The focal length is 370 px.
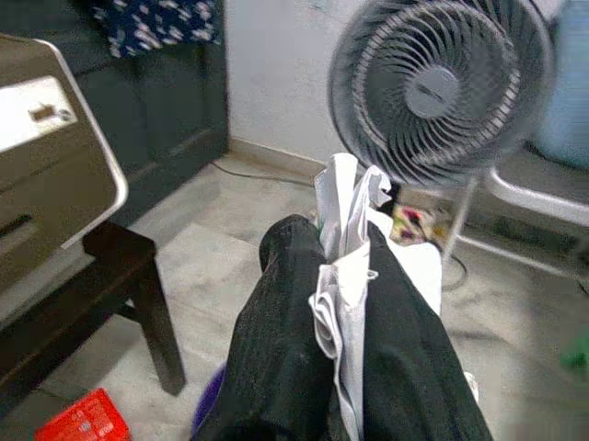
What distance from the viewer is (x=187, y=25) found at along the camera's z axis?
1.08 m

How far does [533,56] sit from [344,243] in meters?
0.46

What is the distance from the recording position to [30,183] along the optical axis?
38.1cm

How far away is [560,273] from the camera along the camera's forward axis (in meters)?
0.96

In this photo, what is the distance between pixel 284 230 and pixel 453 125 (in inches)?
17.69

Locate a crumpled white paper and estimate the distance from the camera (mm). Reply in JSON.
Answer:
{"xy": [343, 197], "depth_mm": 86}

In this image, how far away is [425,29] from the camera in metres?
0.43

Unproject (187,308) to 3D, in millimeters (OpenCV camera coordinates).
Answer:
(-275, 232, 973)

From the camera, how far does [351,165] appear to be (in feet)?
0.30

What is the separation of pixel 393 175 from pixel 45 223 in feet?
1.38

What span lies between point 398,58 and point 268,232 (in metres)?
0.43

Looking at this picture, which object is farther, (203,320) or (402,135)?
(203,320)

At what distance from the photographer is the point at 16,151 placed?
36.7cm

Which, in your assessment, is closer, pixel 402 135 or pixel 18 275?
pixel 18 275

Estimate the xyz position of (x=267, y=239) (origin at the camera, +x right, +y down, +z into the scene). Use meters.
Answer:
(-0.006, 0.005, 0.088)

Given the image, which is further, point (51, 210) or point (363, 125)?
point (363, 125)

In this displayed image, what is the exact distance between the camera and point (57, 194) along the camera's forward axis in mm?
408

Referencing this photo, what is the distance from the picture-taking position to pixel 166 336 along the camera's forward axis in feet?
2.26
